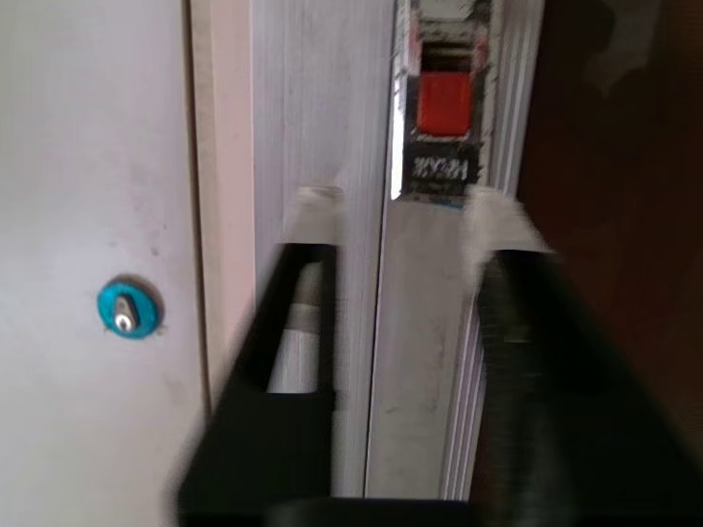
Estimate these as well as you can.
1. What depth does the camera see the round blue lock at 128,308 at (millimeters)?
approximately 461mm
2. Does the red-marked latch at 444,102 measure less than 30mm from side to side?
yes
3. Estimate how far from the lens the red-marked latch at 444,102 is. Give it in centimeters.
approximately 13.1cm
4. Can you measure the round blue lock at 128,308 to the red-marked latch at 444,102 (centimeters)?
approximately 38.9cm
